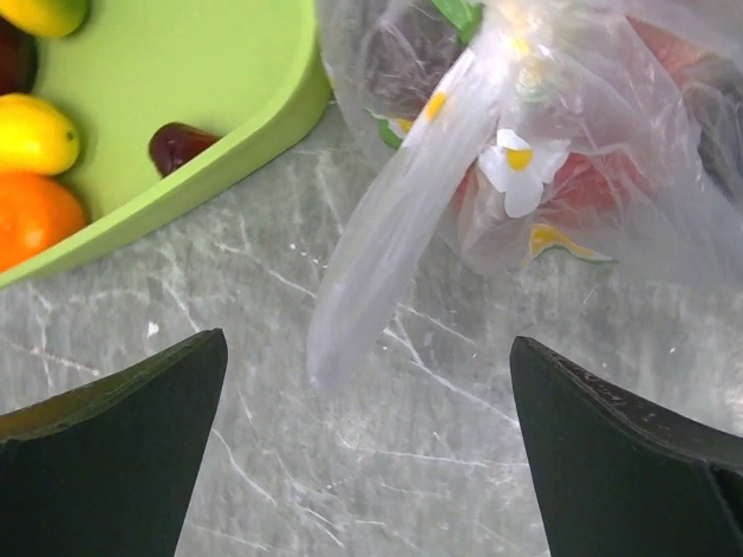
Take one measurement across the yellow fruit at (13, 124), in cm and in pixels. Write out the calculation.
Real size ≈ 5.8 cm
Opposite edges: (12, 170), (15, 93)
Size in pixels = √((15 − 12)² + (170 − 93)²) = 77 px
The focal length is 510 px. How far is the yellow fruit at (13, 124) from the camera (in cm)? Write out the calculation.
Depth = focal length × real size / size in pixels = 510 × 5.8 / 77 = 38.4 cm
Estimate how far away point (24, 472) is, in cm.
6.7
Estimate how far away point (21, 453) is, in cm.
6.8
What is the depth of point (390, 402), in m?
0.33
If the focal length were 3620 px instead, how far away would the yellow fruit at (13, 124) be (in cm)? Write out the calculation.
Depth = focal length × real size / size in pixels = 3620 × 5.8 / 77 = 272.7 cm
